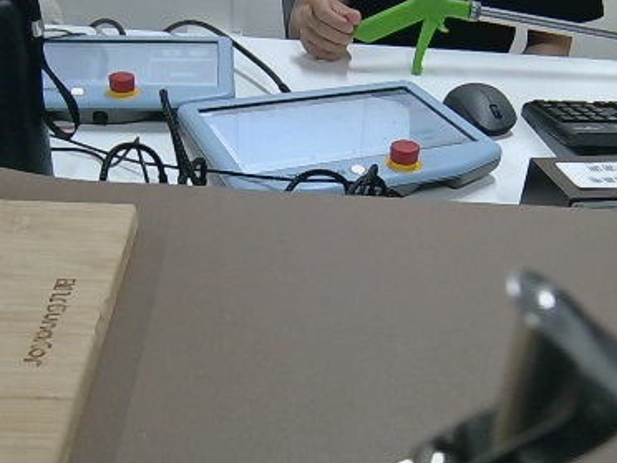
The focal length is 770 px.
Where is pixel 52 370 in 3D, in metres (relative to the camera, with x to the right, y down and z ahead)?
(-0.116, 0.063, 0.346)

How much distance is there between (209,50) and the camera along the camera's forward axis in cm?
101.8

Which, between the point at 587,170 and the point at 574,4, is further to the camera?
the point at 574,4

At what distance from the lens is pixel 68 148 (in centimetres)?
81.5

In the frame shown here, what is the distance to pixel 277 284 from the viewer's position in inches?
17.50

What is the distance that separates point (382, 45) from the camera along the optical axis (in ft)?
3.991

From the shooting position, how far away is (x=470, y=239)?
19.80 inches

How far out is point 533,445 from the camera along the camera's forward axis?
6.22 inches

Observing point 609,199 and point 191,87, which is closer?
point 609,199

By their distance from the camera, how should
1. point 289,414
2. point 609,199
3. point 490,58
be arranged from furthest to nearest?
point 490,58, point 609,199, point 289,414

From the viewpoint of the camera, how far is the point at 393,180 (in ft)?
2.423

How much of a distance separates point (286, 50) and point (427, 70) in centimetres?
20.8

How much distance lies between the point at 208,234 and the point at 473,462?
0.337m

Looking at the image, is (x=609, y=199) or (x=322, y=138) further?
(x=322, y=138)

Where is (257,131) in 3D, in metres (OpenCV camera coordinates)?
(-0.053, -0.104, 0.813)

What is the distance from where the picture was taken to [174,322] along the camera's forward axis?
0.408 m

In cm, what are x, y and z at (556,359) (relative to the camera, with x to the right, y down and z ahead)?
(5.1, 2.6, 15.6)

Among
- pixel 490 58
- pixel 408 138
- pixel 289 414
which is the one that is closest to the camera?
pixel 289 414

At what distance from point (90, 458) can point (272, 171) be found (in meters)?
0.444

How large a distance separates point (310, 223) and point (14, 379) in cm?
22.4

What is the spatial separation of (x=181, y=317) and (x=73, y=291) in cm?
5.7

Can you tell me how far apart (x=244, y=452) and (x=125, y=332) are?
0.104 metres

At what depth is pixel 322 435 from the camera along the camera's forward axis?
344 millimetres
